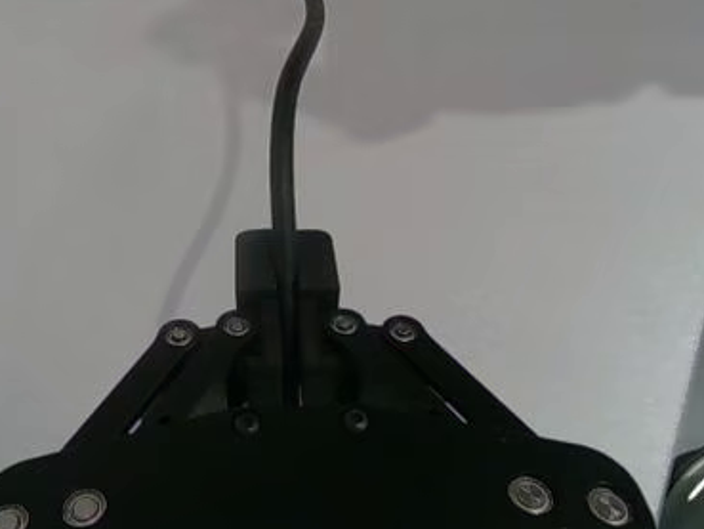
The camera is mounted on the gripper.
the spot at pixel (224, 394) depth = 0.140 m
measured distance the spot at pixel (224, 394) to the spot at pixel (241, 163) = 0.143 m
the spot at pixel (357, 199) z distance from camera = 0.260 m
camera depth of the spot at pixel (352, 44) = 0.283 m
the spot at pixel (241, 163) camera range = 0.268 m
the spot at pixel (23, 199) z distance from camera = 0.271 m
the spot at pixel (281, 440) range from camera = 0.113 m
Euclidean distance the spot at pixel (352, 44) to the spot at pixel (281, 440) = 0.203 m
